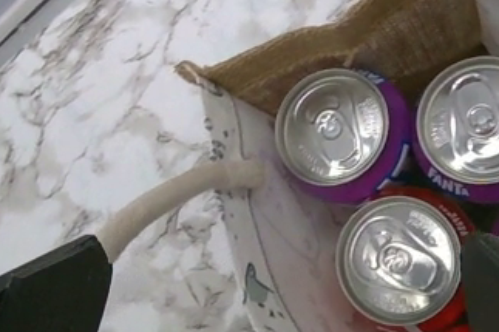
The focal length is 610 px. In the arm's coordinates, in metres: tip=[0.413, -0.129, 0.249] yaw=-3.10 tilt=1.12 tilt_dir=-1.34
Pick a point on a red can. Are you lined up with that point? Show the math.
Red can: pixel (397, 252)
Going straight down, the gripper lands at: (394, 267)
Gap right in the image ≈ 0.001 m
Gap up in the image ≈ 0.006 m
Image right, in the arm's axes = (cos(yaw), sin(yaw)) = (cos(-3.10), sin(-3.10)) = (-0.999, -0.042)
Image up, in the arm's axes = (-sin(yaw), cos(yaw)) = (0.042, -0.999)
Move = gap right · image right + gap up · image up = 0.001 · (-0.999, -0.042) + 0.006 · (0.042, -0.999) = (-0.001, -0.006) m
New position = tip + move = (0.413, -0.129) + (-0.001, -0.006) = (0.412, -0.135) m
Length of the move = √((-0.001)² + (-0.006)²) = 0.006 m
Lined up (within 0.02 m)? 0.006 < 0.02, so yes
